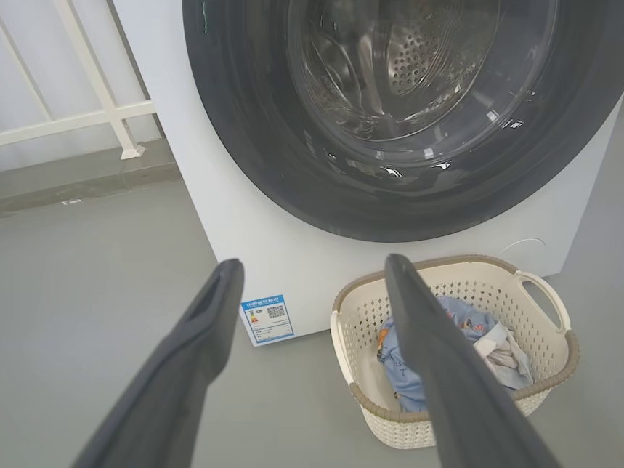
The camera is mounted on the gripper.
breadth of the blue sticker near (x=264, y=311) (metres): 0.061
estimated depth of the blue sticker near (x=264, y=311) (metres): 0.544
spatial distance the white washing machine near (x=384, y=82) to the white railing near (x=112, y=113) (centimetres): 90.6
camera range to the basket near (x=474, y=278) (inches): 21.8
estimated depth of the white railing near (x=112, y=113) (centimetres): 103.3
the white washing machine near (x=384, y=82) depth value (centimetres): 45.1
